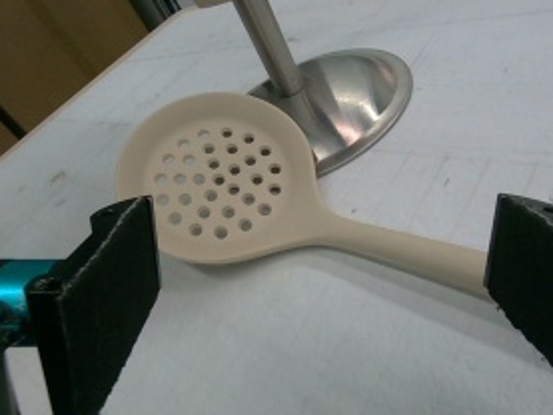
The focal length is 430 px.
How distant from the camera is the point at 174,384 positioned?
0.181 m

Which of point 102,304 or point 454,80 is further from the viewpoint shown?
point 454,80

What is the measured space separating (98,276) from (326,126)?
19.3 cm

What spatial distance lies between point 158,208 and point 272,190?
0.060 metres

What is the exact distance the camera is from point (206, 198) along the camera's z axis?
0.747ft

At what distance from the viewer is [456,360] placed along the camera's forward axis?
140 mm

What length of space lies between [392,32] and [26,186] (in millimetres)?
363

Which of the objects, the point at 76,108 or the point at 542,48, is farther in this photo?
the point at 76,108

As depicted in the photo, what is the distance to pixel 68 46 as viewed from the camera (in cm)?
182.2

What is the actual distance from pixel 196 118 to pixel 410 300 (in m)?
0.151

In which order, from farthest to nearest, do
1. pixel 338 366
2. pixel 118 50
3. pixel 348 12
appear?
pixel 118 50, pixel 348 12, pixel 338 366

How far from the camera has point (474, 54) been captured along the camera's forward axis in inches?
9.95

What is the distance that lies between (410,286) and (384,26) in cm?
23.6

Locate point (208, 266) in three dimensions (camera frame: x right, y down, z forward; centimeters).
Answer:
(-3.5, 3.0, 22.3)

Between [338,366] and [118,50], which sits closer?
[338,366]

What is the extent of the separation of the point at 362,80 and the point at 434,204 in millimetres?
110

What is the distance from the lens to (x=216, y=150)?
23.8 centimetres

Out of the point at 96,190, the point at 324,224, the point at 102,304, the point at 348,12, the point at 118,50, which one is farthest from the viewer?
the point at 118,50

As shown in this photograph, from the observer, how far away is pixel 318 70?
29.2 centimetres

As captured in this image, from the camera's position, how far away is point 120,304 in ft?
0.264

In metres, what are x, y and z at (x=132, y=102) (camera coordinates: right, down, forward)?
(-0.153, -0.112, 0.460)

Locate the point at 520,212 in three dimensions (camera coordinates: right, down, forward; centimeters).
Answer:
(5.0, 0.1, 8.9)

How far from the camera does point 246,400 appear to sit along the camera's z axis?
0.531 feet
